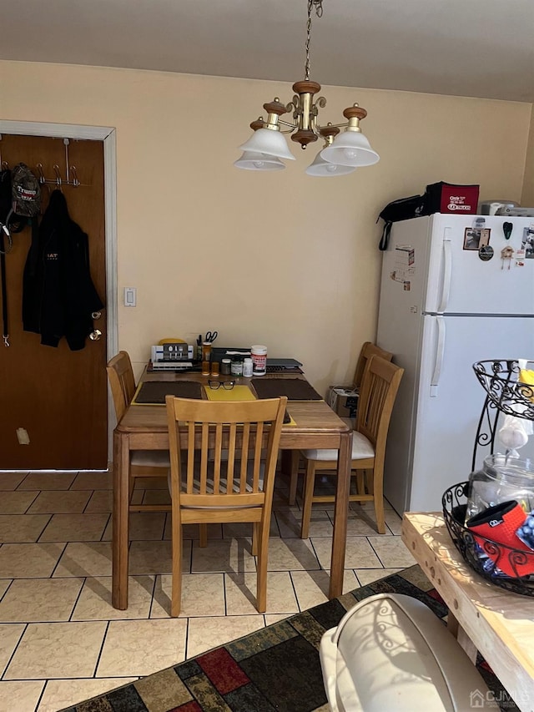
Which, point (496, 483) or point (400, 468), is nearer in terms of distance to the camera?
point (496, 483)

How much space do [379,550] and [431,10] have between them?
2.48 meters

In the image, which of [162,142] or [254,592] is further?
[162,142]

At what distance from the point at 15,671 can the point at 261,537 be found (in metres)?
0.97

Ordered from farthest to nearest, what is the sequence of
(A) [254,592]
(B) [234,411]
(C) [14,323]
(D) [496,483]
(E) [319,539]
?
(C) [14,323], (E) [319,539], (A) [254,592], (B) [234,411], (D) [496,483]

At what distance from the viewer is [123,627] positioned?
2.05m

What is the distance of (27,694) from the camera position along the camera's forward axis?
5.67ft

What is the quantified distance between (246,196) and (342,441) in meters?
1.80

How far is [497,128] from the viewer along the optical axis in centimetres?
339

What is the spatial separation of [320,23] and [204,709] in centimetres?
274

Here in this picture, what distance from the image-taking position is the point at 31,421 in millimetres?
3369

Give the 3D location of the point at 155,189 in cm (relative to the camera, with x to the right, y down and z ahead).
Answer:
(-68, -102, 321)

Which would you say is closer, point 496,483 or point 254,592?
point 496,483

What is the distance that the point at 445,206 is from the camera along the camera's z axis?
9.03 feet

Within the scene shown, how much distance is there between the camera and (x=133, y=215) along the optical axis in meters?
3.22

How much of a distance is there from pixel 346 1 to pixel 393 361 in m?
1.84

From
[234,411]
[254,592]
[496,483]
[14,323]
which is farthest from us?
[14,323]

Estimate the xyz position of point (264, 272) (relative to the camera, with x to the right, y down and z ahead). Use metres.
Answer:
(-0.02, -0.54, 3.37)

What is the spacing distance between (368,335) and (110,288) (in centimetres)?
170

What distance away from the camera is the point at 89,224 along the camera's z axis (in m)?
3.23

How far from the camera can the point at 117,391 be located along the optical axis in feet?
7.91

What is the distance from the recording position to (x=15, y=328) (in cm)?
326

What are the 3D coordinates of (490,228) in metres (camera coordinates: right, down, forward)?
(1.14, -0.65, 2.69)
